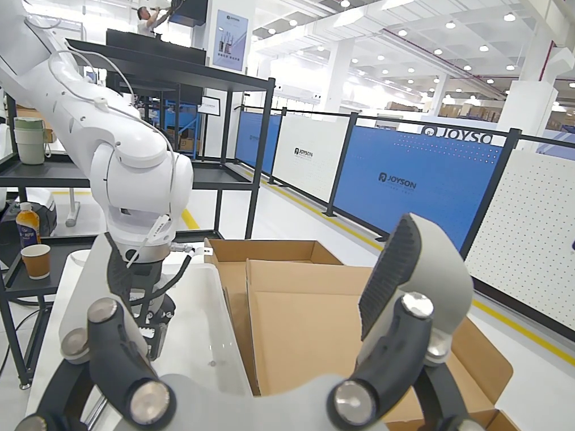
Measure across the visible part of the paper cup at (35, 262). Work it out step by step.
Actual size ~ 10.9 cm
Edge pixels: (35, 244), (35, 279)
Size in pixels = 279 - 244 = 35 px
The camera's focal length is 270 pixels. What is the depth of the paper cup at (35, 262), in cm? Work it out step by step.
Depth = focal length * actual size / size in pixels = 270 * 10.9 / 35 = 84.1 cm
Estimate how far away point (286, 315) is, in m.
0.387
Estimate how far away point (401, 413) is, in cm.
28.7
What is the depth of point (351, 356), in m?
0.342
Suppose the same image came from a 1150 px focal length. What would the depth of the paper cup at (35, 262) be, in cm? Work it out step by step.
Depth = focal length * actual size / size in pixels = 1150 * 10.9 / 35 = 358.1 cm
